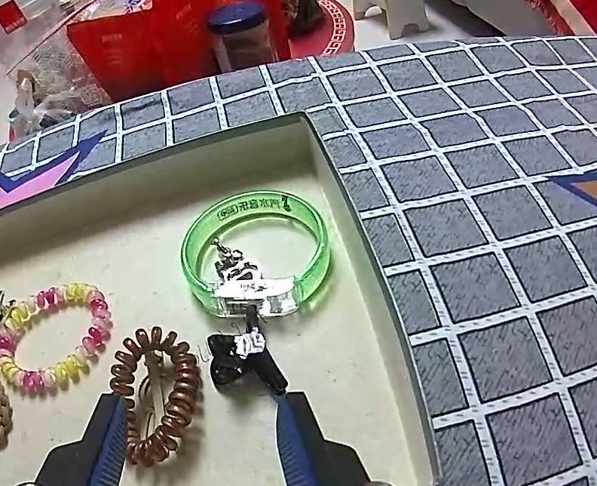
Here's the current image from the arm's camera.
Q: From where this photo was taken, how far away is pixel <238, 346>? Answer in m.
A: 0.187 meters
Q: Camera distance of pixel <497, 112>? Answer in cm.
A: 30.3 centimeters
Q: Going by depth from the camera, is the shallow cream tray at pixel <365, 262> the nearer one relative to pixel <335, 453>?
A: No
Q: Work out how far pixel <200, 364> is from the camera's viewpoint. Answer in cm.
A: 20.3 centimeters
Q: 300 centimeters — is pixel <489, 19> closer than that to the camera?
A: Yes
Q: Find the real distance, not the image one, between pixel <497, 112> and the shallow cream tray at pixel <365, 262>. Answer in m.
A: 0.183 meters
